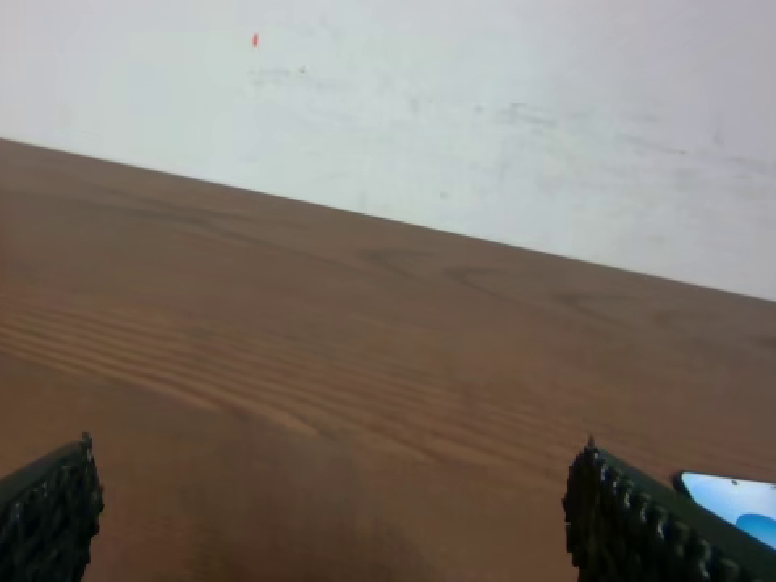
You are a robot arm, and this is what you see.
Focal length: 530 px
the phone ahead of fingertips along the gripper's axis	16 cm
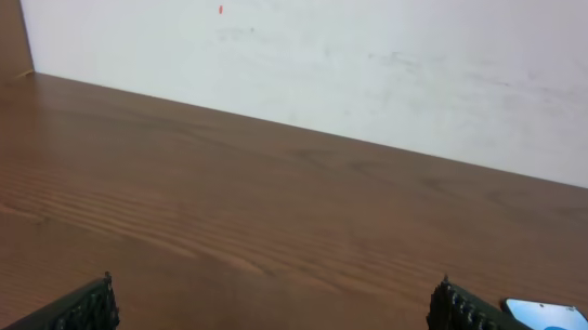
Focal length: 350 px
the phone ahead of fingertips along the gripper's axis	16 cm
